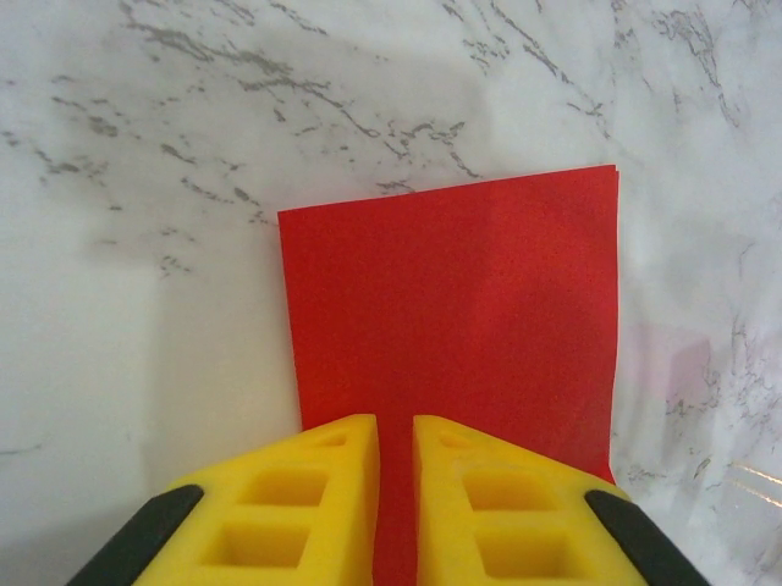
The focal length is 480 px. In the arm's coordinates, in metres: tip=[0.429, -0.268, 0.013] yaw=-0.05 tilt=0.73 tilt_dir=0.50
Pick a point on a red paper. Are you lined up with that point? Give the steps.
Red paper: pixel (460, 304)
Where the gripper would land if lowered vertically: (393, 439)
Error right in the image ≈ 0.017 m
Error up in the image ≈ 0.026 m
Image right, in the arm's axes = (cos(yaw), sin(yaw)) = (cos(-0.05), sin(-0.05)) = (0.999, -0.050)
Image up, in the arm's axes = (-sin(yaw), cos(yaw)) = (0.050, 0.999)
Move = error right × image right + error up × image up = 0.017 × (0.999, -0.050) + 0.026 × (0.050, 0.999) = (0.018, 0.025) m
Target = tip + move = (0.429, -0.268) + (0.018, 0.025) = (0.447, -0.243) m
Length of the move = √(0.018² + 0.025²) = 0.031 m
Lined up (within 0.02 m)? 0.031 ≥ 0.02, so no
